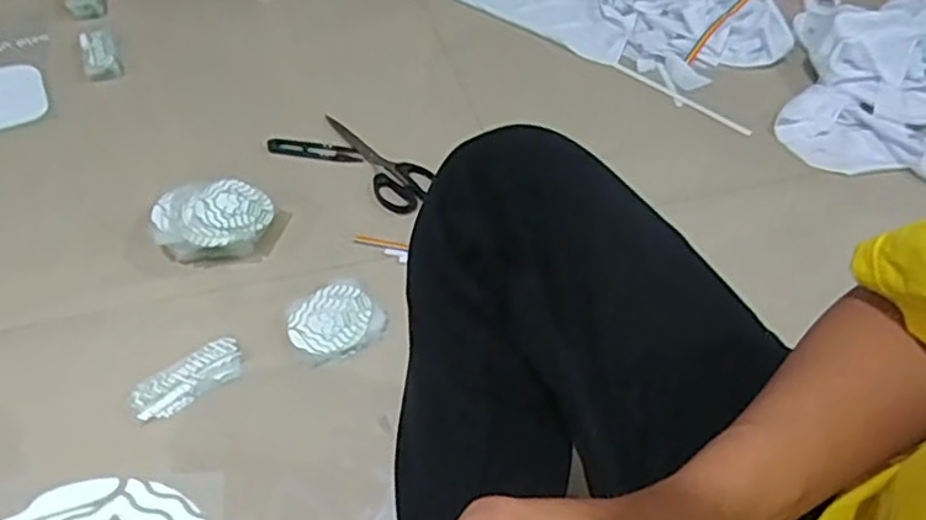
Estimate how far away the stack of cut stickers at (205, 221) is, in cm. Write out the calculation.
Endpoints: (149, 226), (275, 212)
Actual size: about 13.9 cm
Size in pixels = sqrt((275 - 149)^2 + (226 - 212)^2) = 127 px
Focal length: about 740 px
Depth = focal length * actual size / size in pixels = 740 * 13.9 / 127 = 81.0 cm
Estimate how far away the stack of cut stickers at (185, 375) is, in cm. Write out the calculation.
Endpoints: (132, 413), (240, 350)
Actual size: about 12.0 cm
Size in pixels = sqrt((240 - 132)^2 + (413 - 350)^2) = 125 px
Depth = focal length * actual size / size in pixels = 740 * 12.0 / 125 = 71.0 cm
